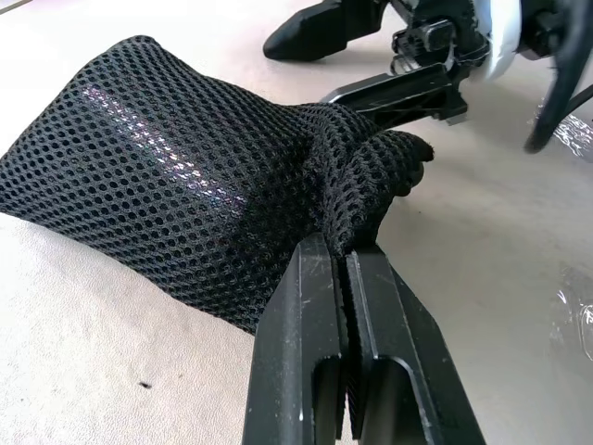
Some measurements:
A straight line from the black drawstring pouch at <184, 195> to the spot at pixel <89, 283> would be 58 mm long.
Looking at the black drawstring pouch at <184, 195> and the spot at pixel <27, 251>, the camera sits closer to the black drawstring pouch at <184, 195>.
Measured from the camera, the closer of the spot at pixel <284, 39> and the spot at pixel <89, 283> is the spot at pixel <89, 283>.
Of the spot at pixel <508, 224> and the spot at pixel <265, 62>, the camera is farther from the spot at pixel <265, 62>.
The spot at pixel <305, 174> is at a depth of 106 mm.
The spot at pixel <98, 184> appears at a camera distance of 117 mm.
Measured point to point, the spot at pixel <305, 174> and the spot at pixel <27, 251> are 109 mm apart.
